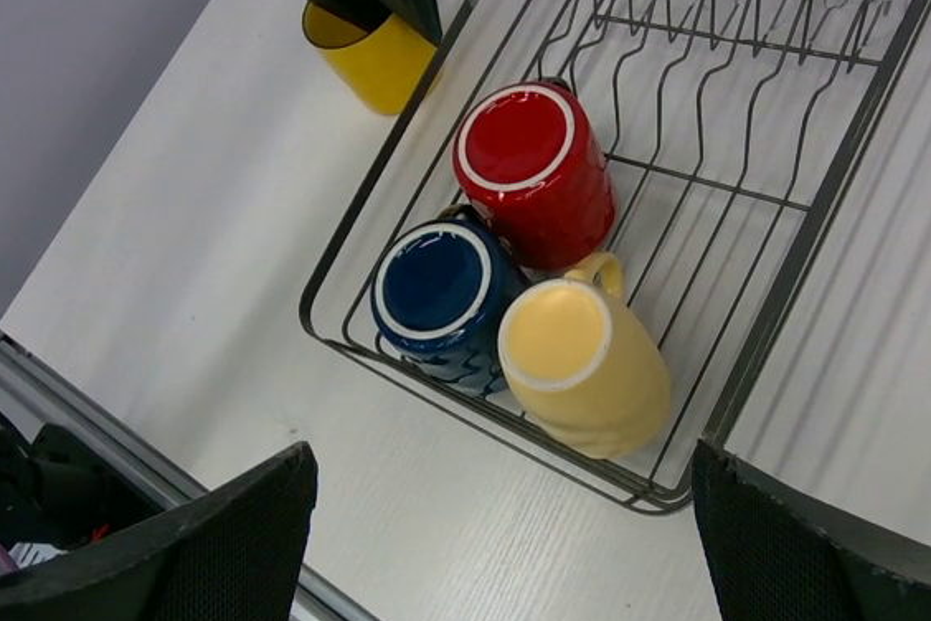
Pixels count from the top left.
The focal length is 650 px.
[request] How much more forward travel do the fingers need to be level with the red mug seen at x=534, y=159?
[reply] 23.9 cm
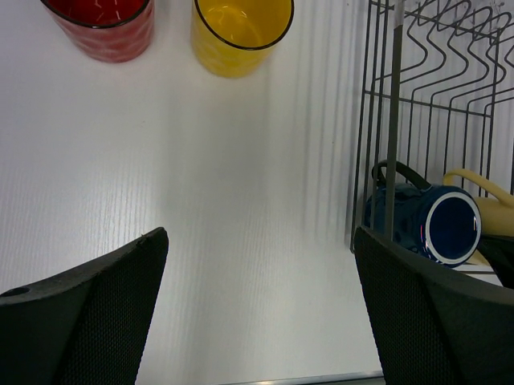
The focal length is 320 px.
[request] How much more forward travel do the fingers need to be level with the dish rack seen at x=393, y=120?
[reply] 14.5 cm
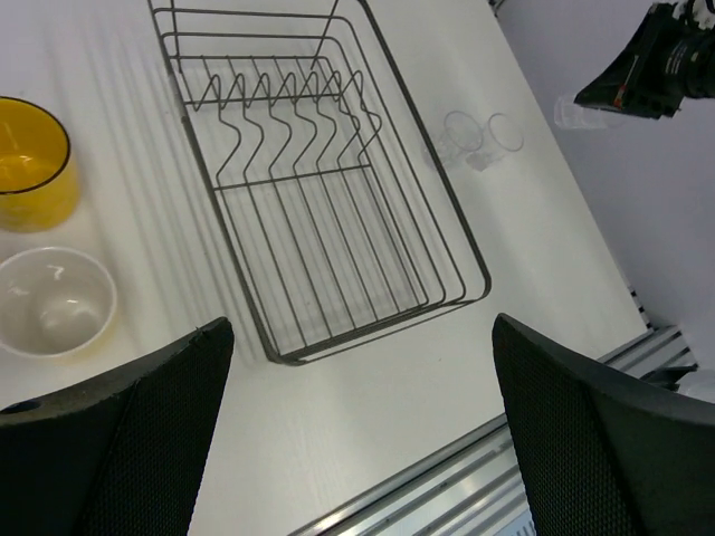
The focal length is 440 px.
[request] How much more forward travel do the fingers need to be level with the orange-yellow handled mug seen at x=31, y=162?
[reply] 26.0 cm
